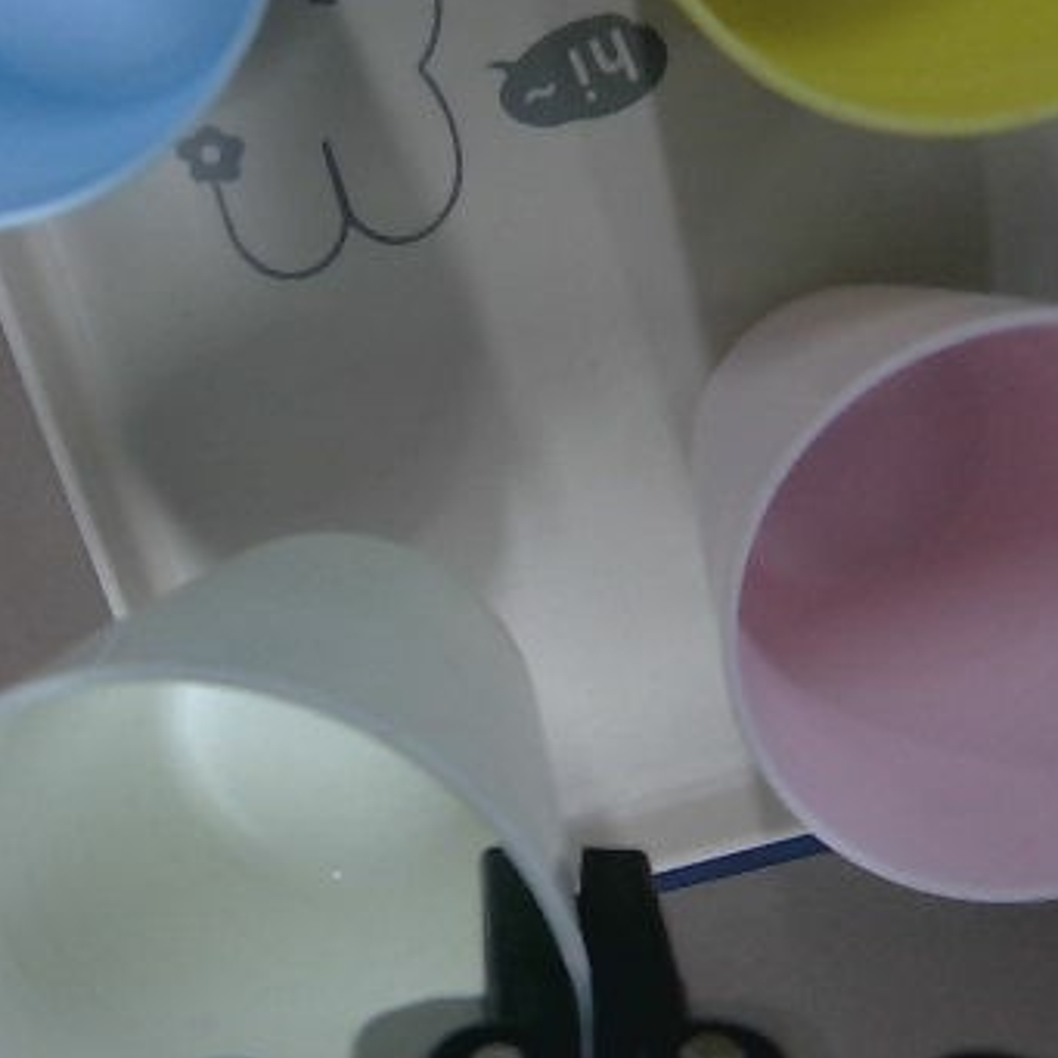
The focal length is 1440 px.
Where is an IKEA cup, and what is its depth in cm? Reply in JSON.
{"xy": [1025, 541], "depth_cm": 23.8}
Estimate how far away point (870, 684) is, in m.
0.228
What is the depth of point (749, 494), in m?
0.177
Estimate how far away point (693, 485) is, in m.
0.253
